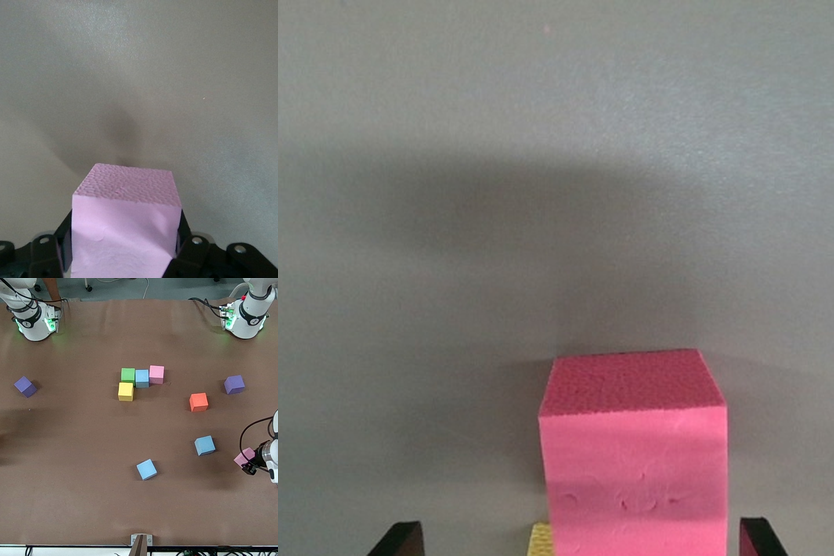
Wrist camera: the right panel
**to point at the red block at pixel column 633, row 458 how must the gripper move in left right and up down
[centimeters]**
1.6 right / 1.9 up

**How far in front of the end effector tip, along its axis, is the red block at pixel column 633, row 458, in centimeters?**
1.0

